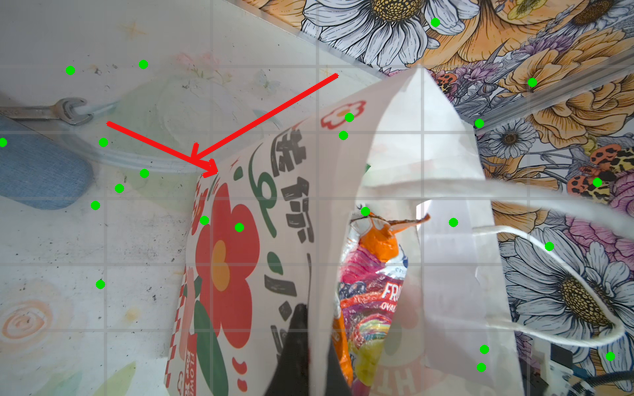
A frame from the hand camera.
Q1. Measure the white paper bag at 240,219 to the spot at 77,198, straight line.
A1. approx. 9.2 inches

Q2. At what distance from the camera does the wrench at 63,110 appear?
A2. approx. 10.0 inches

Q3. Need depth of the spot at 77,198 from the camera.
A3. approx. 9.3 inches

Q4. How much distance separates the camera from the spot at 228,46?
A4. approx. 14.9 inches

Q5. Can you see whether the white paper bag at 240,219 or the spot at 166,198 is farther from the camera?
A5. the spot at 166,198

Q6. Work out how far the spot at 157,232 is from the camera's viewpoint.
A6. approx. 10.8 inches

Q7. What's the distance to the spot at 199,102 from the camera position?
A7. approx. 13.1 inches

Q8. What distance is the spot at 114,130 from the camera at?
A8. approx. 10.9 inches

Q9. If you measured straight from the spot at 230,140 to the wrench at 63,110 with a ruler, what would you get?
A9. approx. 7.3 inches

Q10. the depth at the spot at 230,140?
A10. approx. 13.5 inches

